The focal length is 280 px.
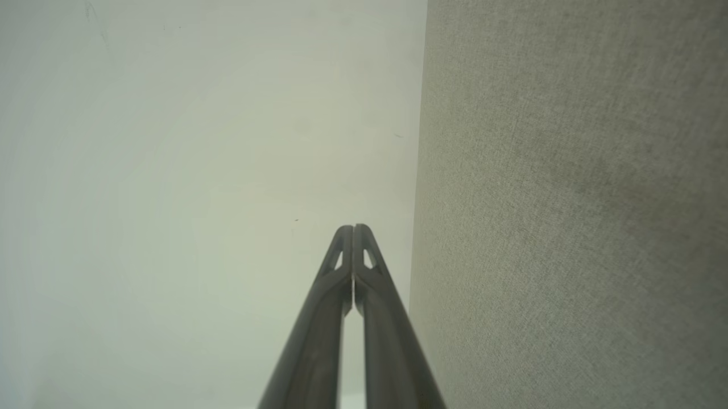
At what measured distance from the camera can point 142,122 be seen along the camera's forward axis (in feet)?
1.047
